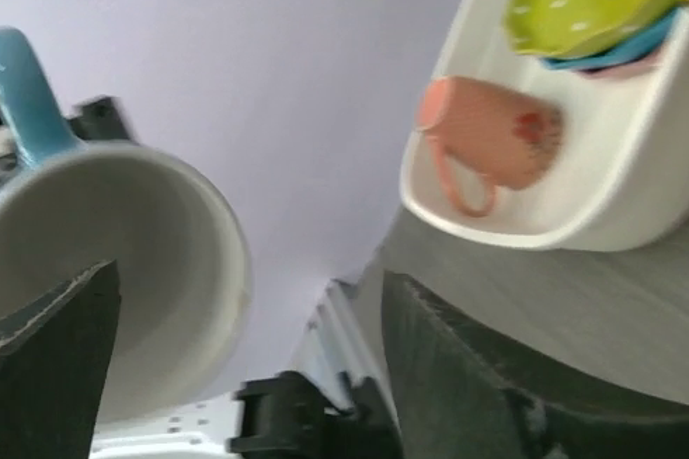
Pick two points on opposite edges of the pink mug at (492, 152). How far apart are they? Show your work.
Real size ~ 11.3 cm
Edges: (415, 124), (544, 172)
Size in the image = sqrt((544 - 415)**2 + (172 - 124)**2) = 138 px
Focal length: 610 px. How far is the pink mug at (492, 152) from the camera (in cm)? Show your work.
Distance = focal length * real size / size in the image = 610 * 11.3 / 138 = 49.9 cm
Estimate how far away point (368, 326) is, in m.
0.72
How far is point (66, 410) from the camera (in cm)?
10.7
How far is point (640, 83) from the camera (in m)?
0.44
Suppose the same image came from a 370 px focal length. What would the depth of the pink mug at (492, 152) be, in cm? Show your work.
Distance = focal length * real size / size in the image = 370 * 11.3 / 138 = 30.3 cm
